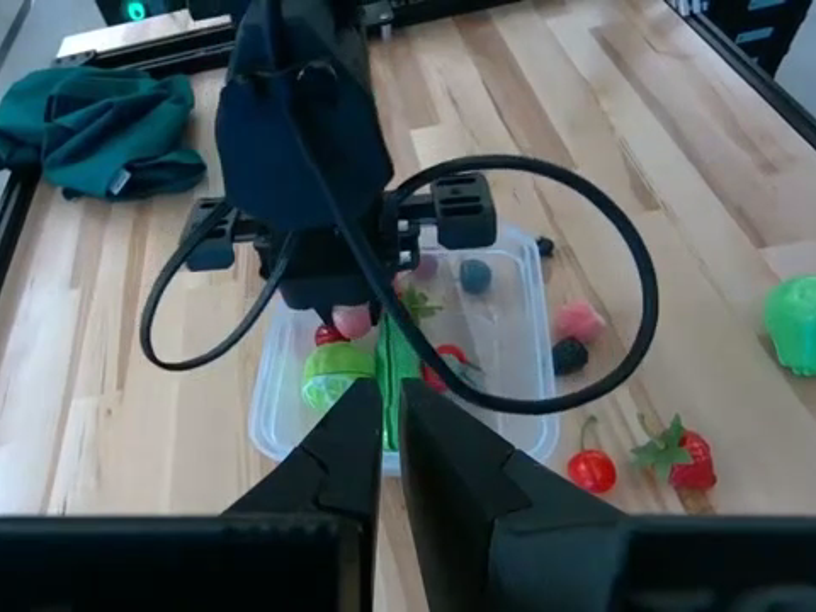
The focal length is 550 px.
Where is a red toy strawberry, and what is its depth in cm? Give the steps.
Position in the image: (674, 453)
Opposite edges: (662, 480), (700, 436)
Span in the image = √((700 − 662)² + (480 − 436)²) = 58 px
Actual span ≈ 3.4 cm
Depth = focal length × actual span / span in the image = 550 × 3.4 / 58 = 32.2 cm
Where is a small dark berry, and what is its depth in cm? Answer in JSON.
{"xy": [568, 351], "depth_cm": 36.9}
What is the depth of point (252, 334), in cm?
44.4
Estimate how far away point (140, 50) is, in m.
0.75
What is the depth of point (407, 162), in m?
0.54
